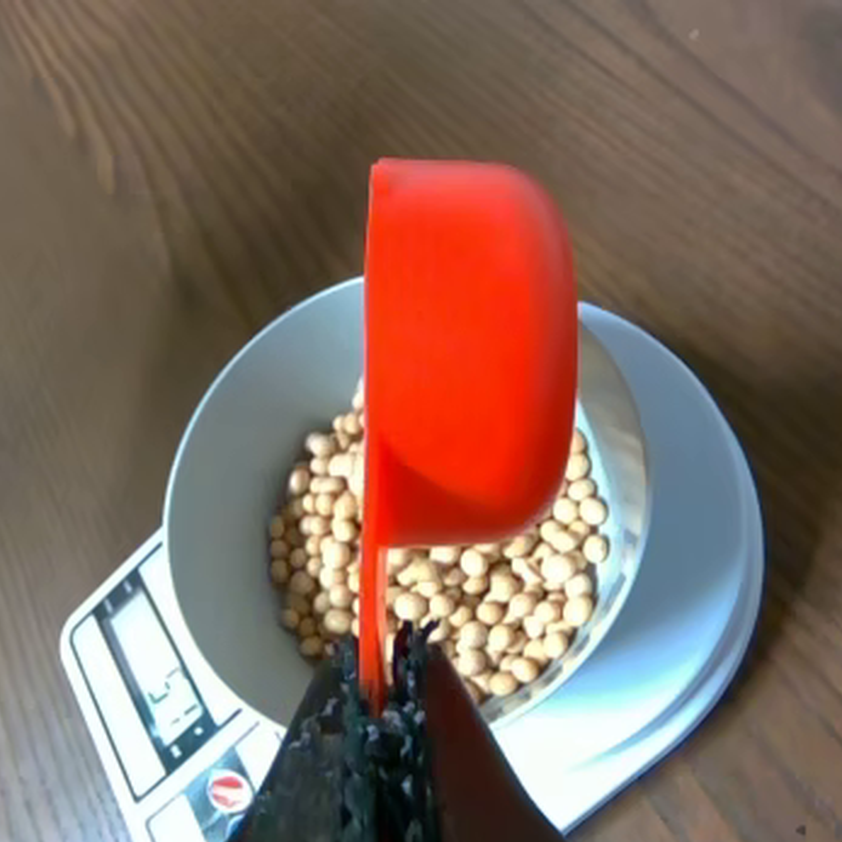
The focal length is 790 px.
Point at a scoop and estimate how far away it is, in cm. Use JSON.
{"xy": [469, 265], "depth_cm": 10.0}
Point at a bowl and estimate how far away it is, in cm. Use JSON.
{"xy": [280, 391], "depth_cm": 22.6}
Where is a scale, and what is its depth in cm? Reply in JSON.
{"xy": [183, 741], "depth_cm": 25.0}
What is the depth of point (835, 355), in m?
0.243
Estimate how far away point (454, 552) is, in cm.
21.1
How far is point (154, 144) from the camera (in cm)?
40.8
